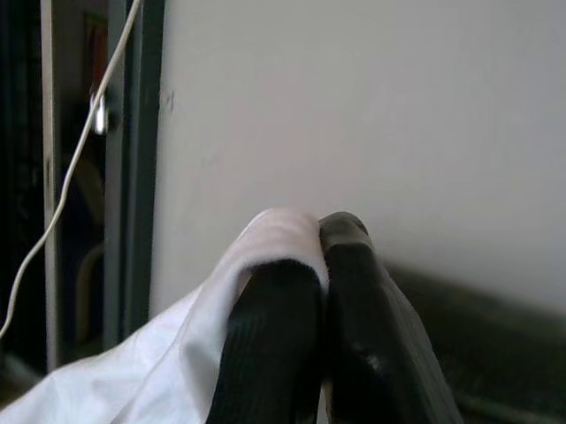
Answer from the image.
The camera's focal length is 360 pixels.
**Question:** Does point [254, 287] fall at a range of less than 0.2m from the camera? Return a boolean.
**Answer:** True

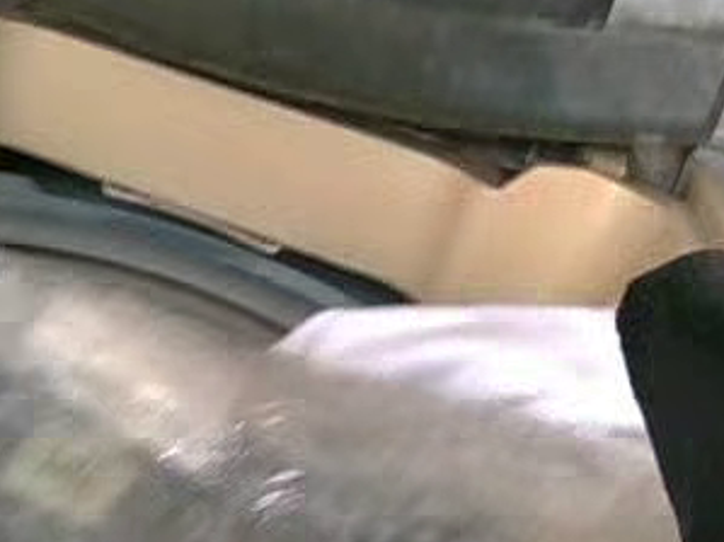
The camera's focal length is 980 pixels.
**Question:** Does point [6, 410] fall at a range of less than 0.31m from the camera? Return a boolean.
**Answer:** True

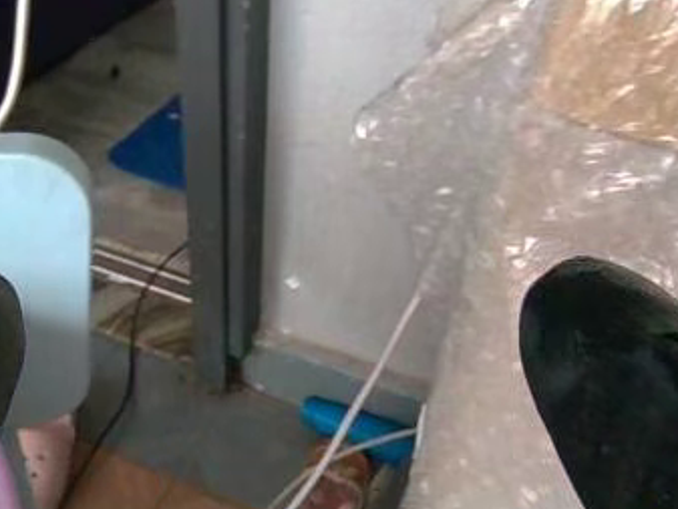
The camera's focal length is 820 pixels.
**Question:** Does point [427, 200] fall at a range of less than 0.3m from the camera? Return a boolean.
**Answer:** True

